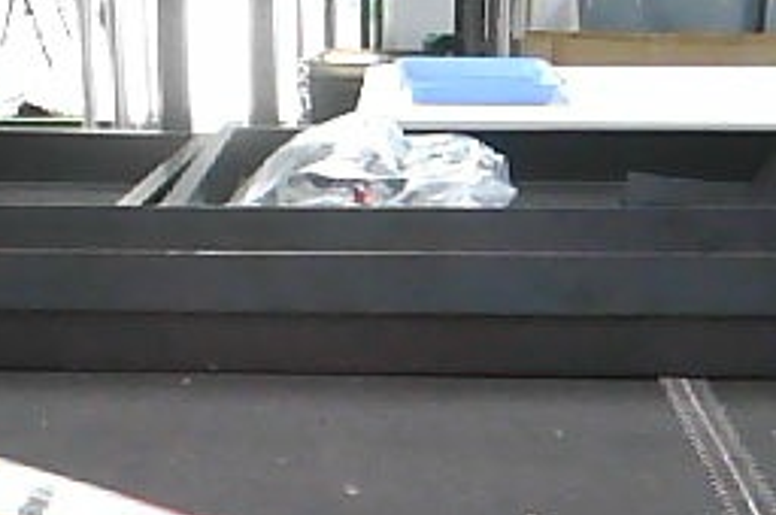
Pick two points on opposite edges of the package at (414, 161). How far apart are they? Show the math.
Physical size ≈ 27.1 cm
Opposite edges: (269, 158), (505, 163)
Apparent size = sqrt((505 - 269)^2 + (163 - 158)^2) = 236 px
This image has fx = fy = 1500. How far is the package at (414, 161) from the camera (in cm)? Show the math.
Depth = focal length * physical size / apparent size = 1500 * 27.1 / 236 = 172.2 cm
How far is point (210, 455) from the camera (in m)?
0.814
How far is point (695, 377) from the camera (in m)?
0.933
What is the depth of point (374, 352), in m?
0.938
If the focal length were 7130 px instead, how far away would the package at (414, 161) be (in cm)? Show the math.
Depth = focal length * physical size / apparent size = 7130 * 27.1 / 236 = 818.7 cm
